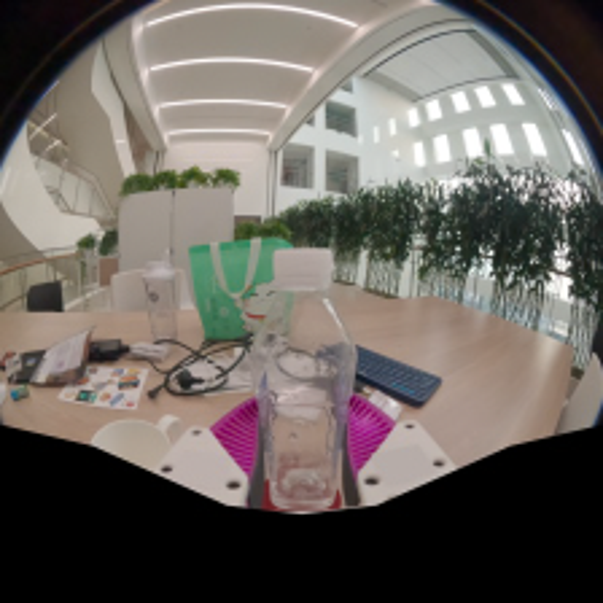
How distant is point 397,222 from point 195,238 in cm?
250.3

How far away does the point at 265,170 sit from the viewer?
7254 millimetres

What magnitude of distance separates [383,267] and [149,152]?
26.849 ft

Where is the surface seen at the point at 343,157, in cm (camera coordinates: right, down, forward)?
(124.6, -442.4, 625.3)

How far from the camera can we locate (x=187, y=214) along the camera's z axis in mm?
2496

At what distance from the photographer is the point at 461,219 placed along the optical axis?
1.892 m

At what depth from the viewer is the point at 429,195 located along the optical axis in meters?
2.214

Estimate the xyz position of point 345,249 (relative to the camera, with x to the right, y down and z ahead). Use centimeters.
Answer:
(67.1, -80.1, 358.8)

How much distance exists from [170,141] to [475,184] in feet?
27.976

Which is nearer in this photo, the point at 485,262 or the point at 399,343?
the point at 399,343

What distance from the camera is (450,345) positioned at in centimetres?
58.9

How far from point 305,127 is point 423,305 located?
25.186ft

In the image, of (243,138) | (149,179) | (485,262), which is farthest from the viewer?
(243,138)

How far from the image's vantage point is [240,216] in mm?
7248

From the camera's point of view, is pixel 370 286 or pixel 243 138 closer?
pixel 370 286

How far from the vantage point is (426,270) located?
96.93 inches

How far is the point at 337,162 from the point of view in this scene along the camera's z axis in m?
6.422

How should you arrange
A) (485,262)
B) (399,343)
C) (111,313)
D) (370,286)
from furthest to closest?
1. (370,286)
2. (485,262)
3. (111,313)
4. (399,343)

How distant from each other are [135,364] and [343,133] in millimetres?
7853

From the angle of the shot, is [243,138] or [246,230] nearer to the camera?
[246,230]

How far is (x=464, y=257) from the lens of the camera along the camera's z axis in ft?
6.494

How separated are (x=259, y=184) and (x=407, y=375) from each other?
819.0 cm

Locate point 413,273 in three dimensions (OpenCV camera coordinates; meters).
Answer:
(1.361, -0.333, 2.674)
